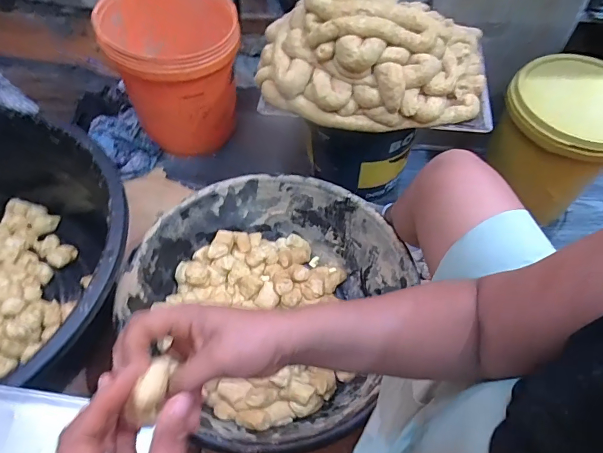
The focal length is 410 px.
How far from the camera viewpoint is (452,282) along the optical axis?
395mm

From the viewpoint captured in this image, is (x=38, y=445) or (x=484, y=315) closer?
(x=484, y=315)

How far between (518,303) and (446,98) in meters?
0.519

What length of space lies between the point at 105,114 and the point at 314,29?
2.261ft

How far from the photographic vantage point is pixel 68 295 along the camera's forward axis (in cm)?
91.4

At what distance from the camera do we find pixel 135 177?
1081 millimetres

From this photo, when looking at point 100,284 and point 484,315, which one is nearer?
point 484,315

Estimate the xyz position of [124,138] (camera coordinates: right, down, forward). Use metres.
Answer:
(-0.462, -0.227, 1.117)

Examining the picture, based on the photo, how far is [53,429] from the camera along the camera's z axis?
478 mm

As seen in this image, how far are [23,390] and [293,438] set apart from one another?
367 millimetres

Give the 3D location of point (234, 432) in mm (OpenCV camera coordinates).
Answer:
(-111, 346, 668)

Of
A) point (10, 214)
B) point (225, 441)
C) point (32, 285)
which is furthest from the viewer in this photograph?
point (10, 214)

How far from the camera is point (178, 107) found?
103.4 centimetres

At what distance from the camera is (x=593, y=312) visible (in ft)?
0.849

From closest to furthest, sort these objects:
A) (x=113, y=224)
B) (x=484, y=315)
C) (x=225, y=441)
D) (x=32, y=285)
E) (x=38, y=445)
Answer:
(x=484, y=315), (x=38, y=445), (x=225, y=441), (x=113, y=224), (x=32, y=285)

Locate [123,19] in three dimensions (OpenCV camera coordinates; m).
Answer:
(-0.418, -0.484, 1.020)

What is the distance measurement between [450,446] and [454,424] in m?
0.022

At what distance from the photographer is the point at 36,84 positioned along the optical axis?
1258 millimetres

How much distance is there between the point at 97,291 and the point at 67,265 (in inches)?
14.28

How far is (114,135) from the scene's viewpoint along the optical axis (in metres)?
1.120

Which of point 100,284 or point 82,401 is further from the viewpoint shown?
point 100,284

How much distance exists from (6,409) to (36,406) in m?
0.034

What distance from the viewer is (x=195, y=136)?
1.139 metres
